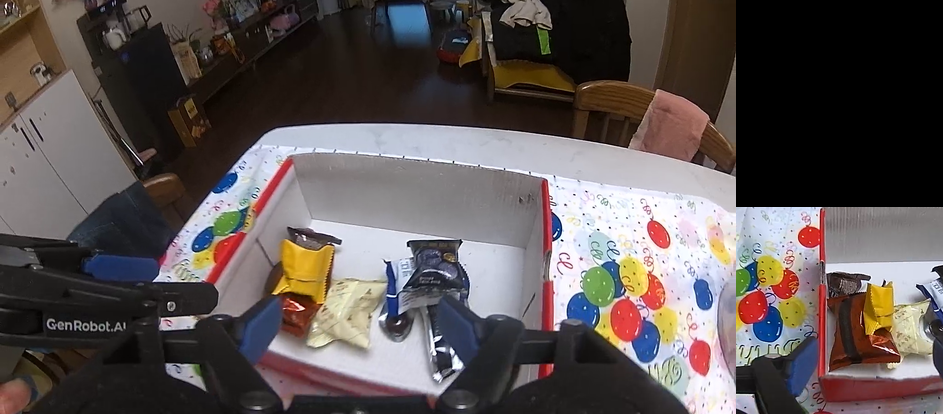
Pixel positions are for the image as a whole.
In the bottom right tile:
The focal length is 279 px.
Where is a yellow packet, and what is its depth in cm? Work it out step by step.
Location: (879, 305)
Endpoints: (878, 285), (878, 329)
Span in the image = 329 - 285 = 44 px
Actual span ≈ 4.5 cm
Distance = focal length · actual span / span in the image = 279 · 4.5 / 44 = 28.5 cm
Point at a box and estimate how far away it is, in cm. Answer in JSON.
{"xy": [916, 228], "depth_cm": 38.3}
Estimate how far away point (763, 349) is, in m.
0.32
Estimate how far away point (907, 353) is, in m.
0.33
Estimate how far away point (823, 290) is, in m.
0.27
